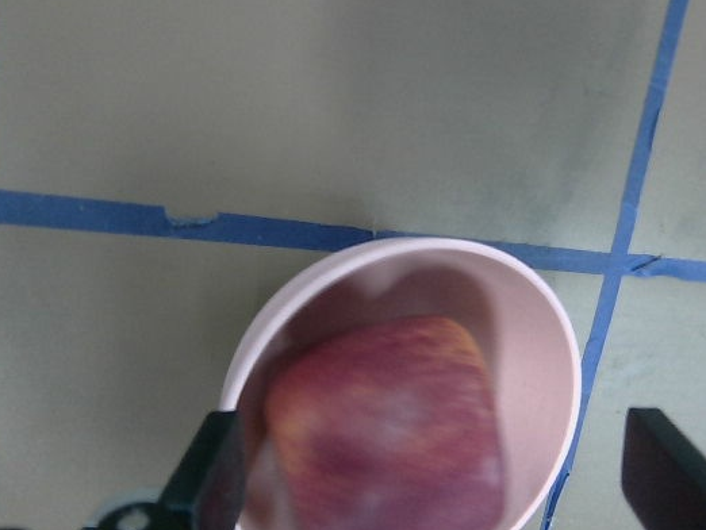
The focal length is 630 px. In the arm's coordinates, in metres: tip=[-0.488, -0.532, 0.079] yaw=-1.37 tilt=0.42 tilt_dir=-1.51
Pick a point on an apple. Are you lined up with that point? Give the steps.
Apple: pixel (382, 425)
Going straight down, the gripper lands at: (395, 392)
Error right in the image ≈ -0.005 m
Error up in the image ≈ -0.008 m
Image right, in the arm's axes = (cos(yaw), sin(yaw)) = (cos(-1.37), sin(-1.37)) = (0.199, -0.980)
Image up, in the arm's axes = (-sin(yaw), cos(yaw)) = (0.980, 0.199)
Move = error right × image right + error up × image up = -0.005 × (0.199, -0.980) + (-0.008) × (0.980, 0.199) = (-0.009, 0.003) m
New position = tip + move = (-0.488, -0.532) + (-0.009, 0.003) = (-0.497, -0.529) m
Length of the move = √((-0.009)² + 0.003²) = 0.009 m
Lined up (within 0.02 m)? 0.009 < 0.02, so yes
